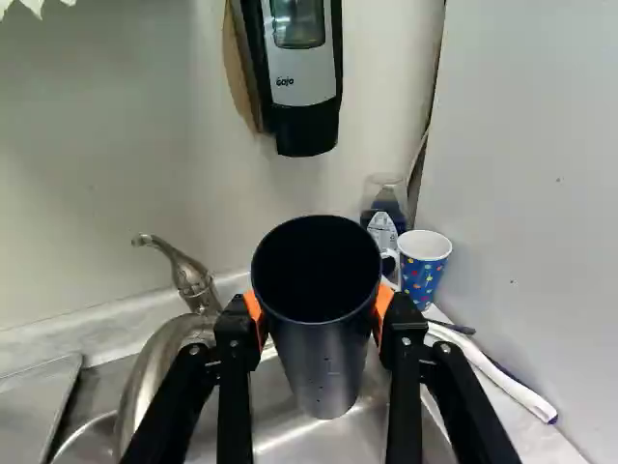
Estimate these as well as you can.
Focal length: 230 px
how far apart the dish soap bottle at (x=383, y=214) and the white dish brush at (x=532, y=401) Just about 32.8 cm.
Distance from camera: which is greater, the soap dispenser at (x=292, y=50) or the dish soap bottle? The dish soap bottle is more distant.
